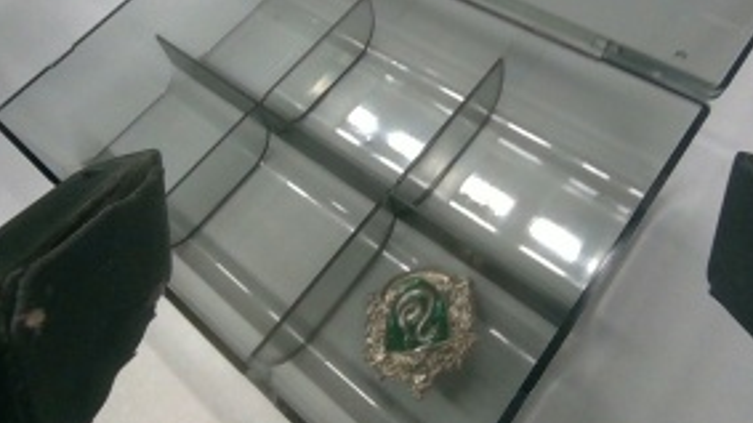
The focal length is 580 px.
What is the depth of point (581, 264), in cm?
17.4
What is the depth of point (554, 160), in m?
0.193
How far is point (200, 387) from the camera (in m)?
0.176
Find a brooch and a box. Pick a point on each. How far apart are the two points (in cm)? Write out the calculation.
Brooch: pixel (421, 309), depth ≈ 16.7 cm
Box: pixel (416, 67), depth ≈ 22.3 cm
Gap across the image ≈ 7.7 cm
Depth gap = 22.3 - 16.7 = 5.6 cm
Straight-line distance = sqrt(gap across the image^2 + depth gap^2) = sqrt(7.7^2 + 5.6^2) = 9.5 cm
